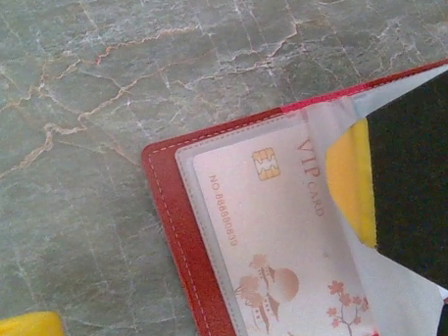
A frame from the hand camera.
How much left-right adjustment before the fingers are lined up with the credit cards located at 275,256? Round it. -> From here, 1 cm right.
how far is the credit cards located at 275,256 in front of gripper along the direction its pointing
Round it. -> 5 cm in the pointing direction.
